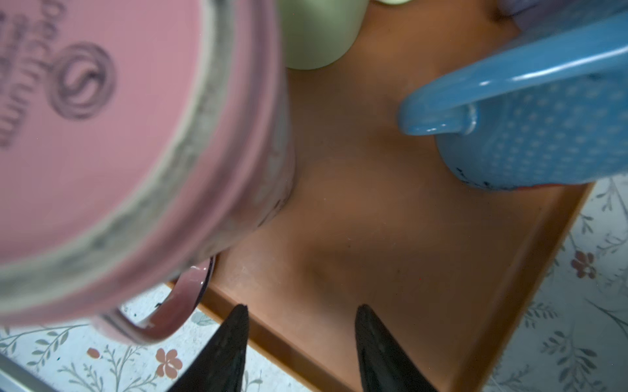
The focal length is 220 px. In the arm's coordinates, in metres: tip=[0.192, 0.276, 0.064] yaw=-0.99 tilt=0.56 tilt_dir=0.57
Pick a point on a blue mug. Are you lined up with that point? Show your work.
Blue mug: pixel (544, 118)
Going straight down, the gripper lands at: (300, 280)
Offset right in the picture ≈ 0.098 m
Offset up in the picture ≈ 0.077 m
Picture right, in the arm's axes = (cos(yaw), sin(yaw)) = (cos(-0.99), sin(-0.99)) = (0.549, -0.836)
Picture up, in the arm's axes = (-sin(yaw), cos(yaw)) = (0.836, 0.549)
Move = offset right · picture right + offset up · picture up = 0.098 · (0.549, -0.836) + 0.077 · (0.836, 0.549) = (0.118, -0.040) m
Target = tip + move = (0.192, 0.276) + (0.118, -0.040) = (0.310, 0.236) m
Distance to move = √(0.118² + (-0.040)²) = 0.125 m
Lined up (within 0.02 m)? 0.125 ≥ 0.02, so no
